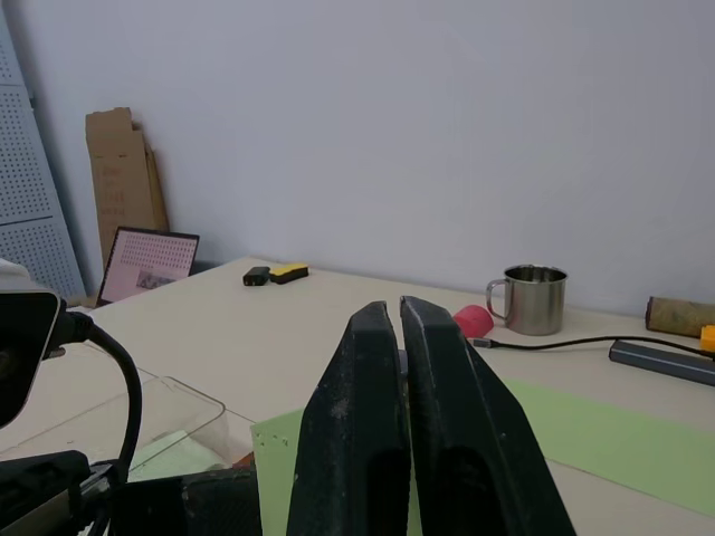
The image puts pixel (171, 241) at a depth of 1.015 m.
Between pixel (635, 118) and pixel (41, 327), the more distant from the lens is pixel (635, 118).
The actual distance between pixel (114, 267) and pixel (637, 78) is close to 1.141 m.
